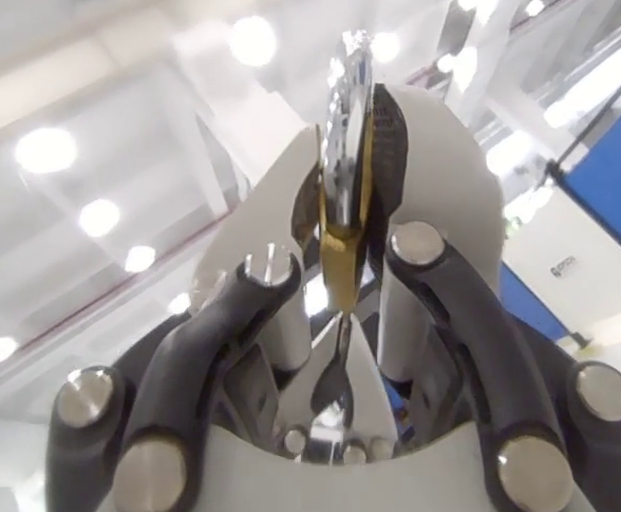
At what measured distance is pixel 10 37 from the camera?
301.0cm

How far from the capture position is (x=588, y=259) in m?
3.299

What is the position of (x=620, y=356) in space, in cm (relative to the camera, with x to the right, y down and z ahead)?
(200.5, 66.9, 329.7)

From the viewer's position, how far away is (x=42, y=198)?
399.3 centimetres

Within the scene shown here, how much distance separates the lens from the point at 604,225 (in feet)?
10.067

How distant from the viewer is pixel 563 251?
11.362 feet

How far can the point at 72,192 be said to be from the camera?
13.490ft

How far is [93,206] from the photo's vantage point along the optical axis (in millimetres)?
4350

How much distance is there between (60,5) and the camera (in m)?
3.009

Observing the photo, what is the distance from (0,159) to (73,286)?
5.828 ft

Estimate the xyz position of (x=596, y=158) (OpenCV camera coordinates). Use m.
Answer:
(1.705, -0.545, 2.837)

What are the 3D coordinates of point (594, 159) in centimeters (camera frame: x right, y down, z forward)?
(169.9, -54.1, 285.2)

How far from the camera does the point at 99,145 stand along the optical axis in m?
3.880
